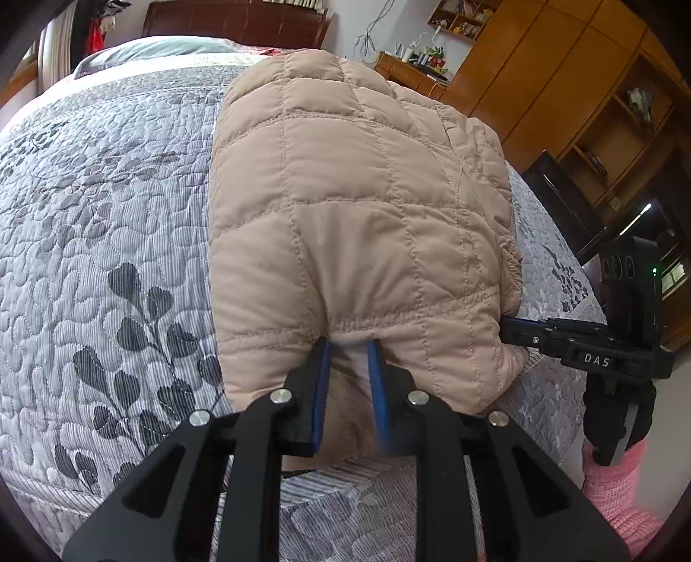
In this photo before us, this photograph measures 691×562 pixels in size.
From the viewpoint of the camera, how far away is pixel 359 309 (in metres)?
0.11

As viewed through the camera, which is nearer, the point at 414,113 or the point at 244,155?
the point at 244,155

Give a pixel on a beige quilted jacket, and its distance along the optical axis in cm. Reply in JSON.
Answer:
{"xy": [354, 207], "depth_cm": 11.3}

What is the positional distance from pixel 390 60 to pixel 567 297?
10.524 ft

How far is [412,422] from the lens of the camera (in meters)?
0.07

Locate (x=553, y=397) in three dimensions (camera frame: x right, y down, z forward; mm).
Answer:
(243, 131, 219)

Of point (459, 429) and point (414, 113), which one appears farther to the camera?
point (414, 113)

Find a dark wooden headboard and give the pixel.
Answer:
(237, 21)

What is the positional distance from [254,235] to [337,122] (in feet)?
0.25

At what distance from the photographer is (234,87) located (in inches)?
5.73

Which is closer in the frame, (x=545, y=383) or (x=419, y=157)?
(x=419, y=157)

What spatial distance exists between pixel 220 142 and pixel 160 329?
0.396 ft

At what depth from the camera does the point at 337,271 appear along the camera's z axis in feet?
0.36

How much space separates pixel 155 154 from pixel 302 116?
0.20 meters

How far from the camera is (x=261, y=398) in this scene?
0.07m

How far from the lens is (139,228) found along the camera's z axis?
0.16 m

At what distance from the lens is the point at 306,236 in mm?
107

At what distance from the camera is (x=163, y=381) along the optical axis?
12.0 centimetres

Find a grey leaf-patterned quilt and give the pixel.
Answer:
(108, 259)

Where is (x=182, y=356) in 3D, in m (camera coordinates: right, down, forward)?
(-0.097, 0.042, 0.132)
